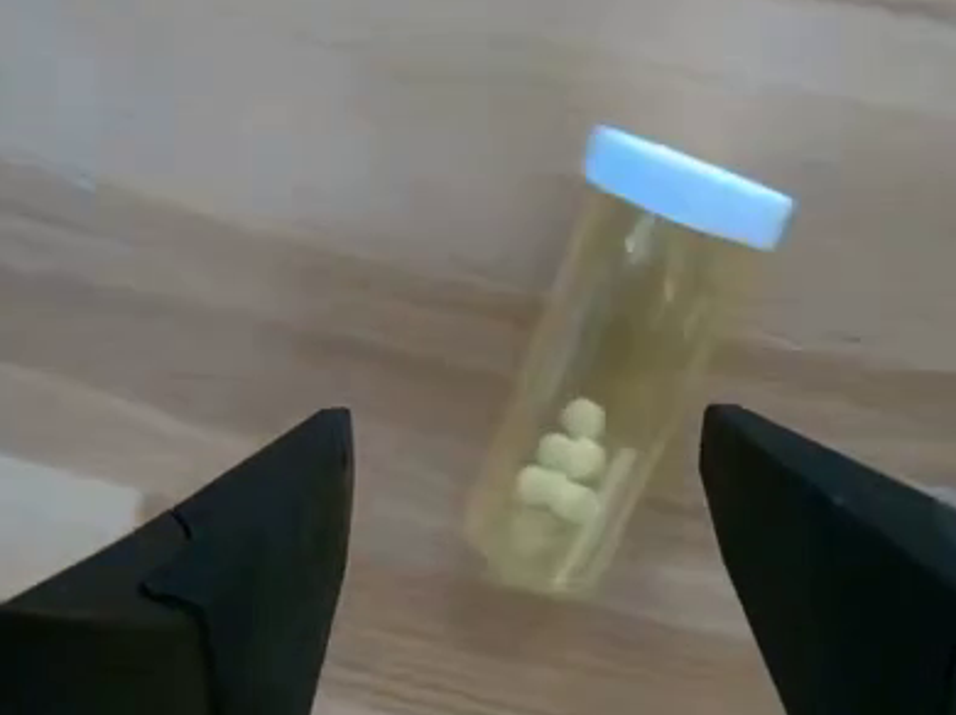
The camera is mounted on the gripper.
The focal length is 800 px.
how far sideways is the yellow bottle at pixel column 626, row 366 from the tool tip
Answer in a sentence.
With respect to the gripper tips, the lateral displacement of the yellow bottle at pixel column 626, row 366 is 1.5 cm to the right.
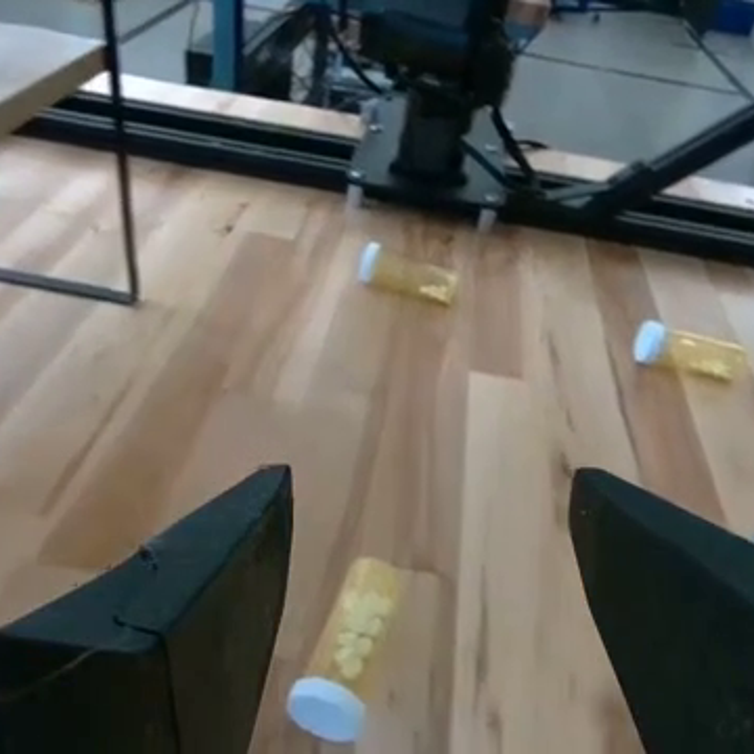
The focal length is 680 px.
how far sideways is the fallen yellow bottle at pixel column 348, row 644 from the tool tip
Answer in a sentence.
With respect to the gripper tips, the lateral displacement of the fallen yellow bottle at pixel column 348, row 644 is 2.4 cm to the left.
